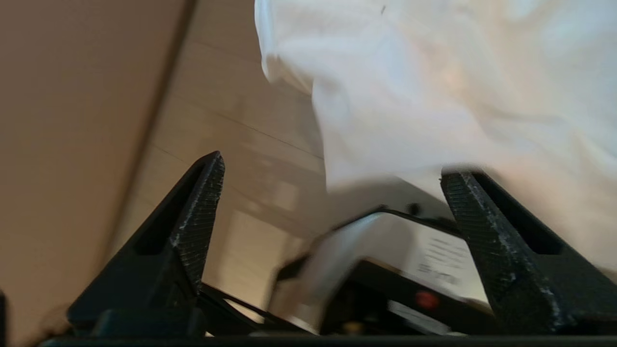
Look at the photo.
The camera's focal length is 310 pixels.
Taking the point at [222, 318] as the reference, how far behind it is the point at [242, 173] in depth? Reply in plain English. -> Looks like 63.4 cm.
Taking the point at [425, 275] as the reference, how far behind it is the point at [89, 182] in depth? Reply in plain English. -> Looks like 53.3 cm.
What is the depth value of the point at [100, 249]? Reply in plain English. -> Roughly 123.7 cm from the viewpoint.
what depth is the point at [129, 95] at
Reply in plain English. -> Maybe 102.4 cm.
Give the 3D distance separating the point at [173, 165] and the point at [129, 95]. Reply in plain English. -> About 28.0 cm, straight-line.
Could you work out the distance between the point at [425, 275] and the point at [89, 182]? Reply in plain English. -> About 111.5 cm, straight-line.
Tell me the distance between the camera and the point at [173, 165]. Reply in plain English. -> Roughly 116.2 cm from the viewpoint.
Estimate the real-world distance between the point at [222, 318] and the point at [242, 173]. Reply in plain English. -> Straight line: 67.2 cm.
